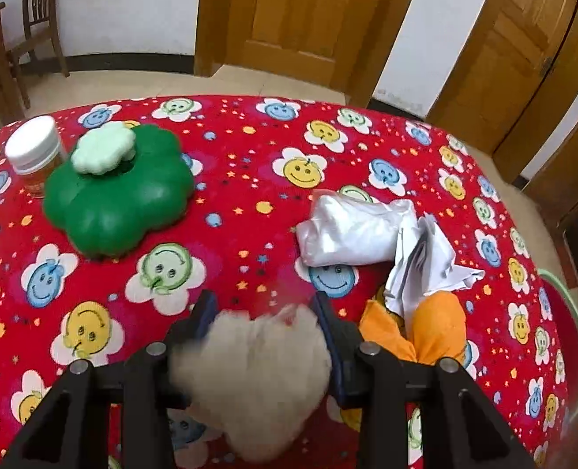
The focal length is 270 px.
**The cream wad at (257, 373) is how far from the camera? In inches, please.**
approximately 3.0 inches

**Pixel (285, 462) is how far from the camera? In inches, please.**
approximately 3.4 inches

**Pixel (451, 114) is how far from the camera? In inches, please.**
approximately 58.1 inches

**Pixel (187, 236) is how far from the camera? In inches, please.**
approximately 5.4 inches

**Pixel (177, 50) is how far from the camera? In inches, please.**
approximately 44.9 inches

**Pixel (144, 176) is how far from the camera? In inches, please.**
approximately 4.9 inches

